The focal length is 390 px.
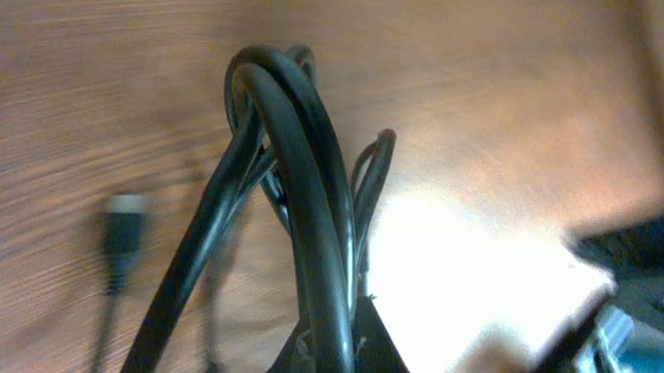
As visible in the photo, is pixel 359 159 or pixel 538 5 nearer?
pixel 359 159

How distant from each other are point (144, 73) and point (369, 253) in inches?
7.70

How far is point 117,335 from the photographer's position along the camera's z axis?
20.9cm

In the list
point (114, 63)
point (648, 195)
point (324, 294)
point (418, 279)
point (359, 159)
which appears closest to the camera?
point (324, 294)

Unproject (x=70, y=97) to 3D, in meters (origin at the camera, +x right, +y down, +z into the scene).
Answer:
(-0.135, -0.046, 0.201)

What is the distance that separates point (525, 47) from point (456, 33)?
0.120m

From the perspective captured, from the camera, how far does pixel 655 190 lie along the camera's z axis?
2.072 ft

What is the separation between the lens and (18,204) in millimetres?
190

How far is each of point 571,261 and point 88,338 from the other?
50.5 cm

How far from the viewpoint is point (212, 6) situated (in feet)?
0.791

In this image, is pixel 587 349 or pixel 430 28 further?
pixel 587 349

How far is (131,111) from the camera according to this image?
0.216m

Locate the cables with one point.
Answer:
(304, 144)

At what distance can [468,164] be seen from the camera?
0.367m

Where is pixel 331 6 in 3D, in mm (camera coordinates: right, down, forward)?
(0, -137, 289)

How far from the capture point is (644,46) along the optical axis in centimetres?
63.1

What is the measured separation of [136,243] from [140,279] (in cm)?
2.0

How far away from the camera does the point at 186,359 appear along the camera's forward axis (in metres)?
0.227

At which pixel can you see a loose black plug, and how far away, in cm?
(124, 233), 21.3 cm
